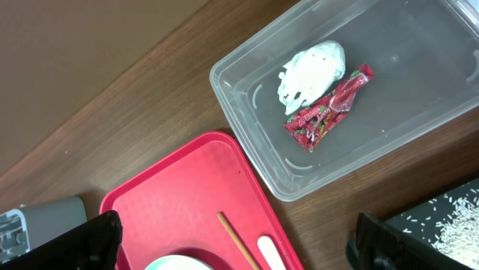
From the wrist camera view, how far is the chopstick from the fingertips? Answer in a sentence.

Distance from the claw tips to the chopstick is estimated at 0.304 meters.

